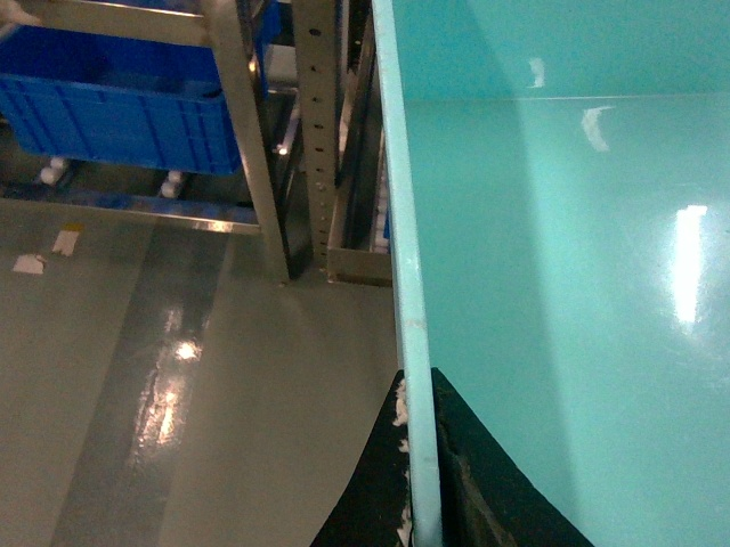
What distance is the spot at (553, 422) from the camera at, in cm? 16.0 cm.
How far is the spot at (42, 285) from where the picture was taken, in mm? It's about 1057 mm away.
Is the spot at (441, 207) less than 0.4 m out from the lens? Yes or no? yes
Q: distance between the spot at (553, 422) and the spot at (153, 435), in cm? My estimate is 87.1 cm.
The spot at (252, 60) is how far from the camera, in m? Depth: 0.541 m.
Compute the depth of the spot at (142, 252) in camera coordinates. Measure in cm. Looks like 103.7 cm.
